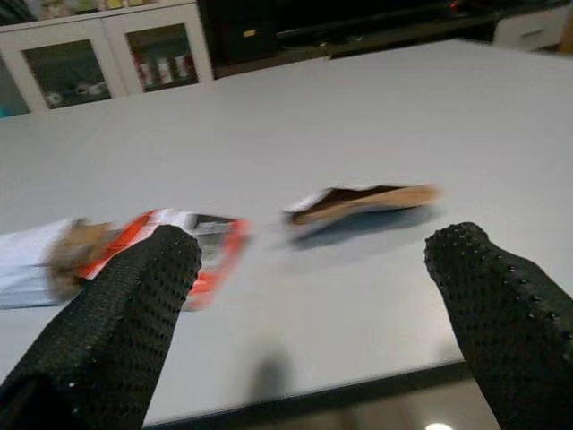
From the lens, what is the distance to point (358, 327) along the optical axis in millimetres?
166

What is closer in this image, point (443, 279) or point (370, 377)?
point (443, 279)

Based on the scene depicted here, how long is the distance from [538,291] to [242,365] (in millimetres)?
125

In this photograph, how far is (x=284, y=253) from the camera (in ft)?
0.716

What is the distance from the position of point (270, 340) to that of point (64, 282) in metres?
0.127

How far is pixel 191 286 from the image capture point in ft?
0.334

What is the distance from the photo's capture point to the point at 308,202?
223 mm

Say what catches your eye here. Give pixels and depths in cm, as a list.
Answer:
- brown wrapper (363, 202): 21.1 cm
- red packet (215, 253): 21.6 cm

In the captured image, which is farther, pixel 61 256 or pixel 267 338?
pixel 61 256

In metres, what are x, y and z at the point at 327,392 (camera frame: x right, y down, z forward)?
(0.017, 0.072, 0.146)

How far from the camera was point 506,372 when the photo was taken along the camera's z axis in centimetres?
7.0

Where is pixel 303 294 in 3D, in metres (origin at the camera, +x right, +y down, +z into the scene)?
(0.010, 0.042, 0.189)

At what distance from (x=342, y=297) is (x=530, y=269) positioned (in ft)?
0.384

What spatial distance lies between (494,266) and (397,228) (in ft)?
0.488

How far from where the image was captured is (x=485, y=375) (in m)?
0.077

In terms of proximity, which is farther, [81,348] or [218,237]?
[218,237]

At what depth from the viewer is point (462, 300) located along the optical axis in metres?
0.087

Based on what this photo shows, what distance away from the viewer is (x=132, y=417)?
67 mm
